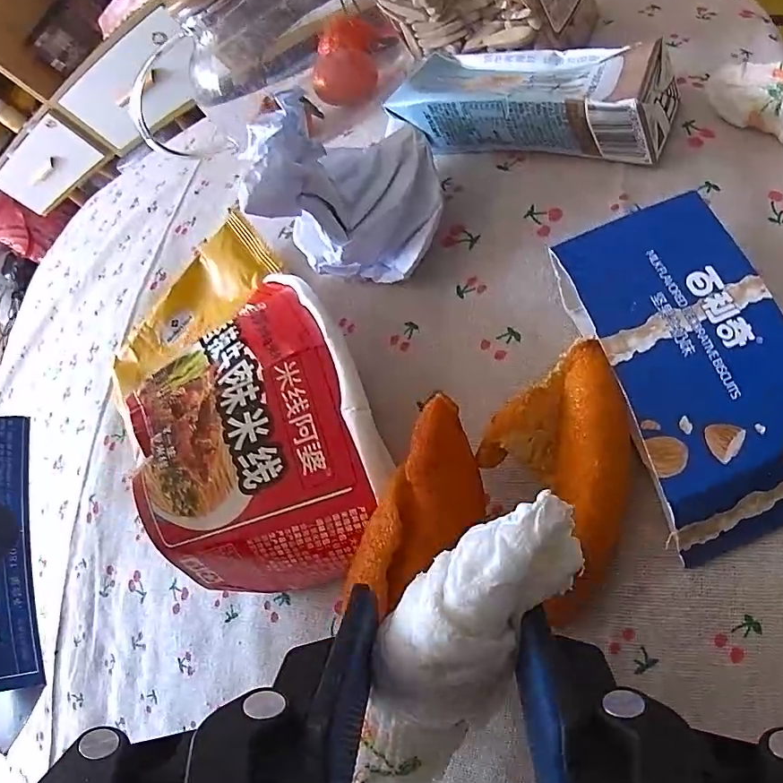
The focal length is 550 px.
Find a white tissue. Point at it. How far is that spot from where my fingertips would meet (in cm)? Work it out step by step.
Where the fingertips would meet: at (452, 618), depth ≈ 12.9 cm
White tissue: at (444, 655), depth ≈ 10.2 cm
Ahead = object depth - fingertip depth = 10.2 - 12.9 = -2.7 cm
Right of the fingertips ≈ -0.2 cm
Down from the fingertips ≈ 0.0 cm
Total distance = √(ahead² + right² + down²) = √((-2.7)² + (-0.2)² + 0.0²) = 2.7 cm
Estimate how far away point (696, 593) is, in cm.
13.9
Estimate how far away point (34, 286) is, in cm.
48.8
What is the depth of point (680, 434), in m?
0.134
